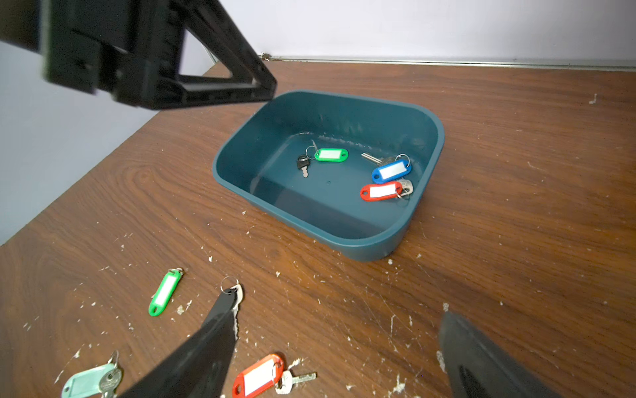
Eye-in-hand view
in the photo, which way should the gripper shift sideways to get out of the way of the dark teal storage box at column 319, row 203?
right
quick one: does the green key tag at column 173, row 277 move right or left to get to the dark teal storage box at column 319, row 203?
right
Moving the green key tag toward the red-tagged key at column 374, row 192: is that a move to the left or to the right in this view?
right
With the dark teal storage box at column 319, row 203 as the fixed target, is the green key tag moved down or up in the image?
up
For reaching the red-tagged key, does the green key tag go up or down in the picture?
up
